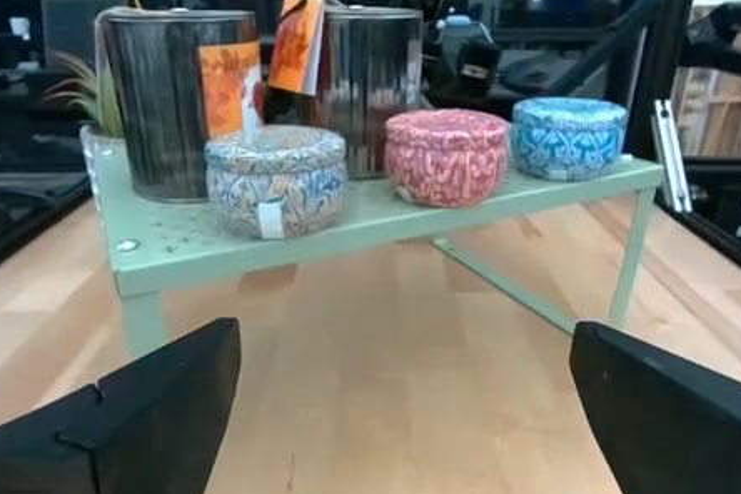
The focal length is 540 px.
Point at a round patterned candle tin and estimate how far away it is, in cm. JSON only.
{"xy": [276, 166], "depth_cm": 21.5}
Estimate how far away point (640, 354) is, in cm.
8.7
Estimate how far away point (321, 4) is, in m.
0.27
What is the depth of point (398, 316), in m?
0.43
